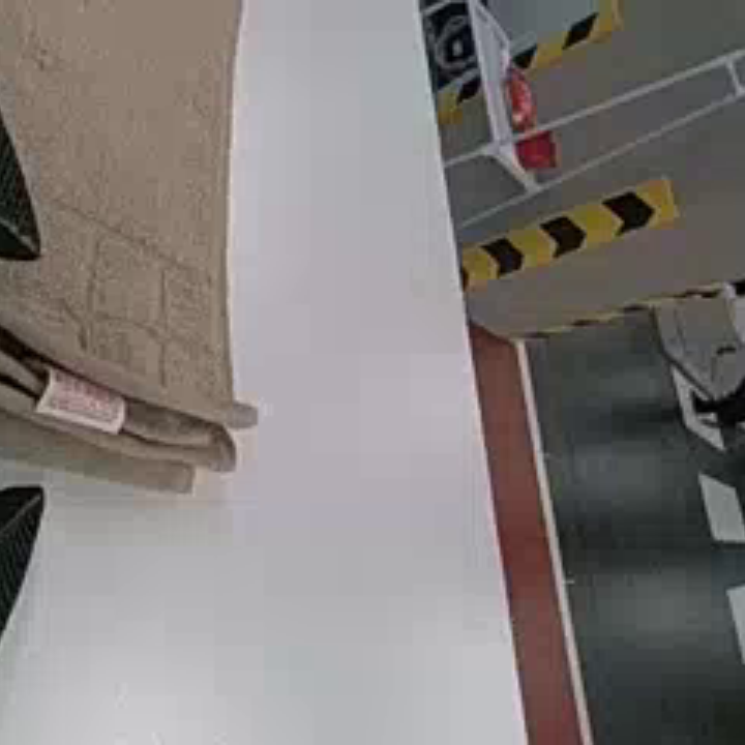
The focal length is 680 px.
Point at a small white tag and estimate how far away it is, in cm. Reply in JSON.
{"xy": [82, 401], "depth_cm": 21.7}
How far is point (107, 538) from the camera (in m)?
0.225
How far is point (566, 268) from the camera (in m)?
2.191
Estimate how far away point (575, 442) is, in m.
3.406
